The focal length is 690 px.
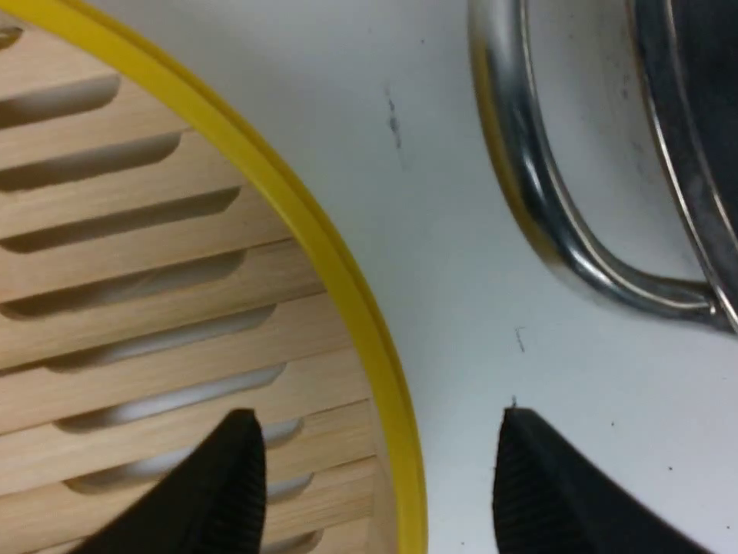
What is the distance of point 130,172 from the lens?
0.15m

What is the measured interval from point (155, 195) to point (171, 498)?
3.37 inches

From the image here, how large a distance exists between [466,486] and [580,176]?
0.10 metres

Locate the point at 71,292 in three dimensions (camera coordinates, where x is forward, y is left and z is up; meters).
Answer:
(0.154, 0.066, -0.003)

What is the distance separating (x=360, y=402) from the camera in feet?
0.55

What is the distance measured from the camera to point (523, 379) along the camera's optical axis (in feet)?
0.66

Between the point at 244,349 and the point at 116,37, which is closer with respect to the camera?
the point at 116,37

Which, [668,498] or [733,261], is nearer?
[733,261]

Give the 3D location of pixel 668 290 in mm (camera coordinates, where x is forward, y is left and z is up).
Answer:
(124, -53, -2)

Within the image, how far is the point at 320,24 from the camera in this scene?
0.18 metres

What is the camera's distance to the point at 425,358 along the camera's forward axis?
0.19 meters

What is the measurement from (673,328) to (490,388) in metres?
0.06

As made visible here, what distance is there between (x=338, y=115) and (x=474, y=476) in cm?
10.9

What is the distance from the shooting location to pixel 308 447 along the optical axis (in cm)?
16.5

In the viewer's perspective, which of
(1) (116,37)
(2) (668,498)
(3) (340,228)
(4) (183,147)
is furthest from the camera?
(2) (668,498)

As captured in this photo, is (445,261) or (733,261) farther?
(445,261)

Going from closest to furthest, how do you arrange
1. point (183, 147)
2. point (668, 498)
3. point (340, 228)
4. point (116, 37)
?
point (116, 37)
point (183, 147)
point (340, 228)
point (668, 498)

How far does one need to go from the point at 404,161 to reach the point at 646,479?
0.394 ft

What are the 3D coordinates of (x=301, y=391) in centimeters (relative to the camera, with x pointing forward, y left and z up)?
(16.4, 1.6, -2.7)

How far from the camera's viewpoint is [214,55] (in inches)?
7.02

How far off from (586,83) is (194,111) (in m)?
0.12

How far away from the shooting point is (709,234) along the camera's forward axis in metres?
0.12

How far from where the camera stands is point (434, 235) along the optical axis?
19.2cm
